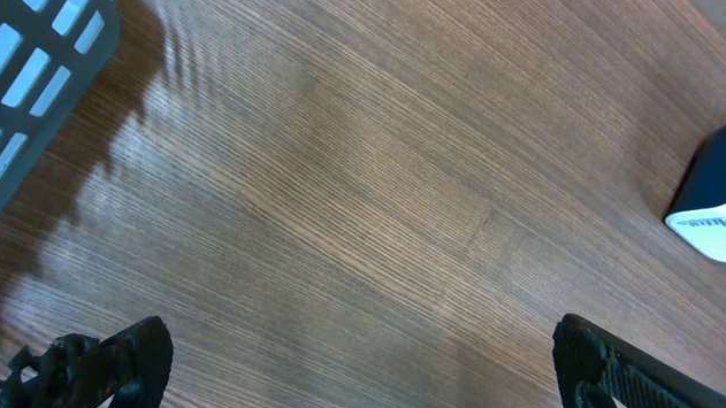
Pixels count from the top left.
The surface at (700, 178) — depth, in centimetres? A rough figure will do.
32cm
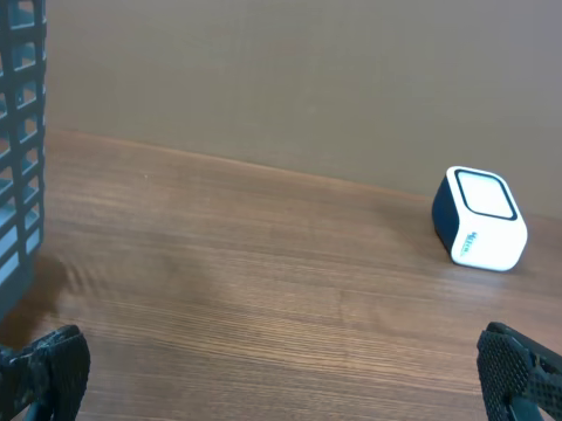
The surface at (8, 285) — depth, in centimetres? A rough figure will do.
28cm
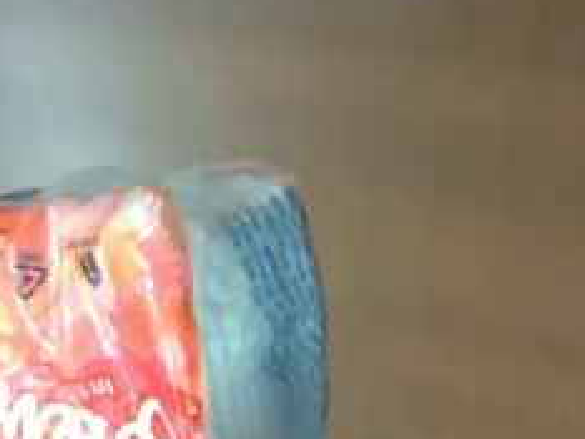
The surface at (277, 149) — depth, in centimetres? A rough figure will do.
33cm
